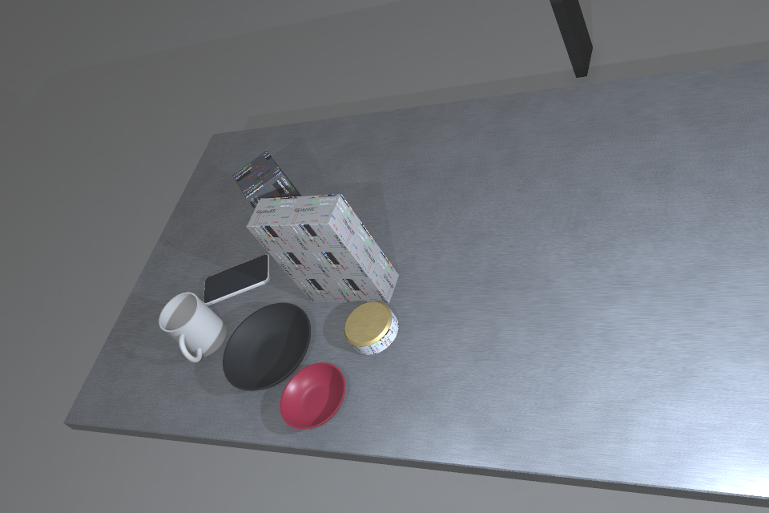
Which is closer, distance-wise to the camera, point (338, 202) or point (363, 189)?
point (338, 202)

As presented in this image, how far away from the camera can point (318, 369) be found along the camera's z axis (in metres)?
1.300

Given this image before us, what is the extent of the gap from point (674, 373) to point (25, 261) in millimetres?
2742

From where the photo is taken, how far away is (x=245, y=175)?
1345 millimetres

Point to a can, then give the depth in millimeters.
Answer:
[371,328], 1282 millimeters

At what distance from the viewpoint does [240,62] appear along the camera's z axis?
336.4cm

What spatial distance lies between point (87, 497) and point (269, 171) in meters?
1.396

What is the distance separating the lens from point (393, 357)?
50.15 inches

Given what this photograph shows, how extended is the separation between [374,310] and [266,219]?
224mm

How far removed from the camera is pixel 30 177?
355.3 centimetres

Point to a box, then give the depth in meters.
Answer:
[324,248], 1.259 meters

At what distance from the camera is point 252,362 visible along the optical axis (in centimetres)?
139.2

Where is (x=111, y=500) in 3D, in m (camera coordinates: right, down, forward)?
(-0.744, 0.665, 2.220)

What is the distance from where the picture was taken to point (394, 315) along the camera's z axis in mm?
1304

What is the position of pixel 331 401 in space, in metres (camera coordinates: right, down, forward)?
(-0.083, 0.225, 1.269)

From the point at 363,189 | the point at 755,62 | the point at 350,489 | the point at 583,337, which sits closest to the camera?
the point at 583,337

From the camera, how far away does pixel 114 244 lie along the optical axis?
9.701ft

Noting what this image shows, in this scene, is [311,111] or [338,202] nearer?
[338,202]

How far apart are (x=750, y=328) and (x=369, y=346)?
1.788ft
